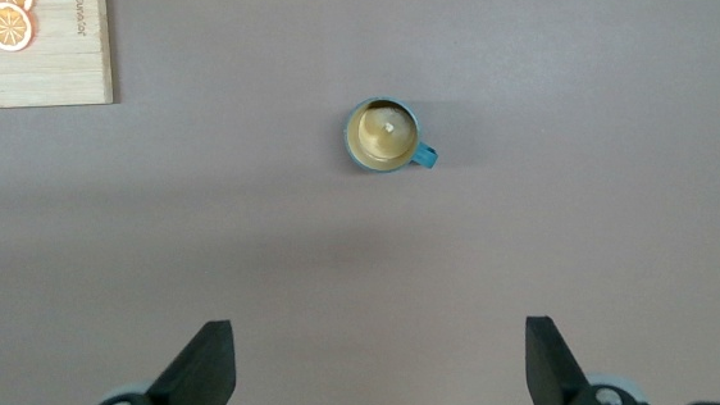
1. Could you estimate how far the cup is from the camera? A rough figure will do.
Approx. 63cm
2. Does the cup have a width larger than 4cm? Answer yes or no.
Yes
